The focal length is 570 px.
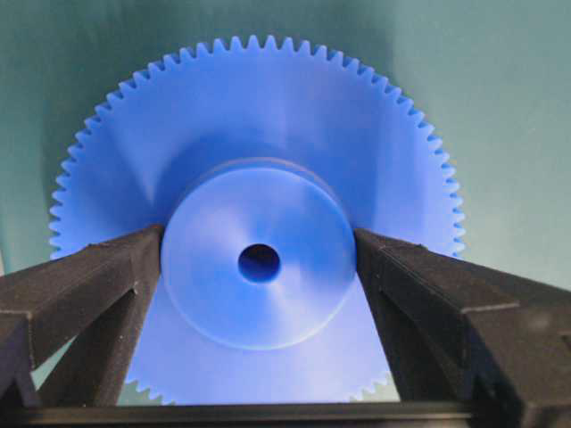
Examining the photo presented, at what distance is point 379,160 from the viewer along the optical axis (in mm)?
165

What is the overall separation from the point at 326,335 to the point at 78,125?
9.9cm

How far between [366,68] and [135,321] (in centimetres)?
9.3

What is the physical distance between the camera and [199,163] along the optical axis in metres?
0.162

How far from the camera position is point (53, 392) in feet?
0.410

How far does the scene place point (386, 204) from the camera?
0.551 ft

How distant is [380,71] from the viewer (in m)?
0.171

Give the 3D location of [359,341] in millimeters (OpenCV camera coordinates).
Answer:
(26, 40, 176)

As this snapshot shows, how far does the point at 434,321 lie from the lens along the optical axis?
0.102 metres

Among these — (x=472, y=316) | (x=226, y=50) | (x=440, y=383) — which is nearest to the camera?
(x=472, y=316)

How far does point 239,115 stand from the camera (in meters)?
0.159

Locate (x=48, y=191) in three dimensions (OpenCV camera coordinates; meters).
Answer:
(-0.071, -0.006, 0.178)

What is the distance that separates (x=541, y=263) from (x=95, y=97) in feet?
0.505

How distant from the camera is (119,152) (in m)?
0.161

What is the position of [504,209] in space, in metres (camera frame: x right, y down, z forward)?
(0.075, 0.000, 0.185)

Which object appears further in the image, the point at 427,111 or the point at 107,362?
the point at 427,111

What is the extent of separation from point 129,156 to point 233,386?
0.079 meters

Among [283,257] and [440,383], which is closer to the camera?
[440,383]

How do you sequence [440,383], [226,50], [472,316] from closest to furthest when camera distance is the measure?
[472,316] → [440,383] → [226,50]

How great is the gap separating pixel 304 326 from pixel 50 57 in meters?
0.109

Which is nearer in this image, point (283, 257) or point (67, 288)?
point (67, 288)

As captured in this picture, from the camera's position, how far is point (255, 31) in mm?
167

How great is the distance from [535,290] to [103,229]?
0.116m
